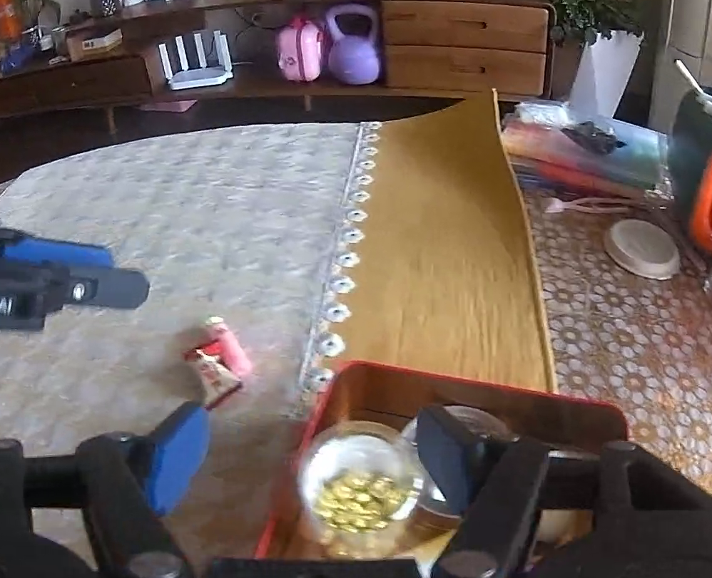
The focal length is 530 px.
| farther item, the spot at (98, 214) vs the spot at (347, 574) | spot at (98, 214) |
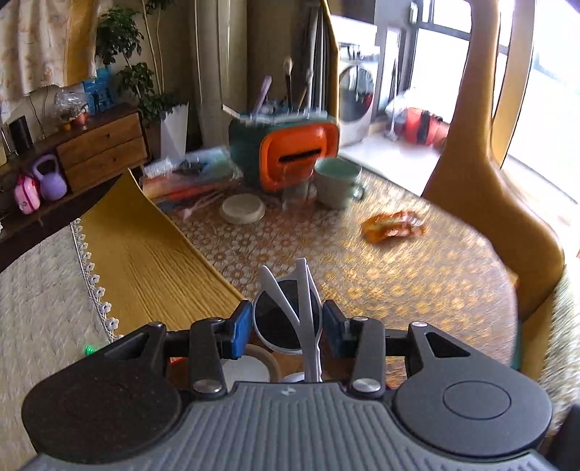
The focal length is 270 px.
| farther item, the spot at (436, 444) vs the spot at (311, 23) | spot at (311, 23) |
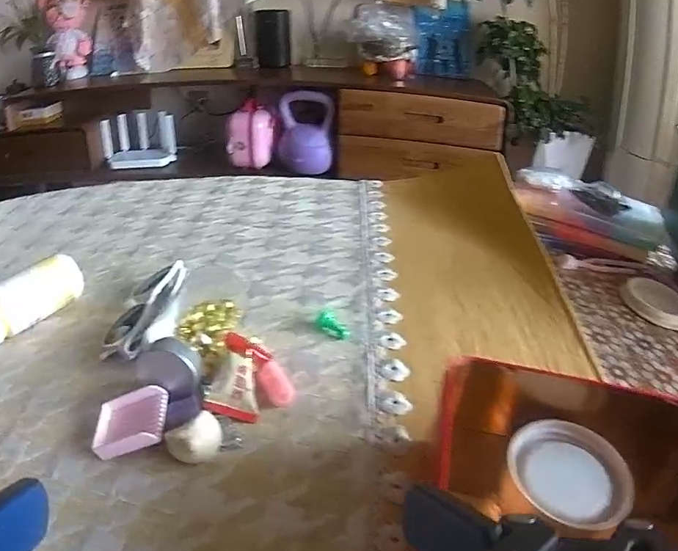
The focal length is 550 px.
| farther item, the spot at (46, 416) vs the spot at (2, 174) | spot at (2, 174) |
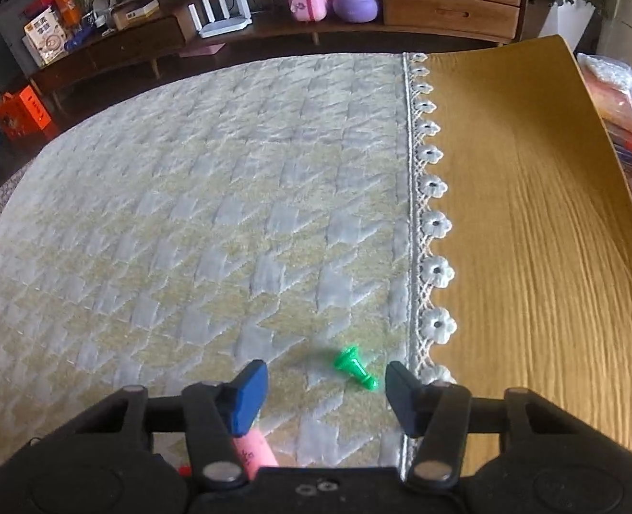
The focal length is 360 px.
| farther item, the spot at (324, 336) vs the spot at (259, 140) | spot at (259, 140) |
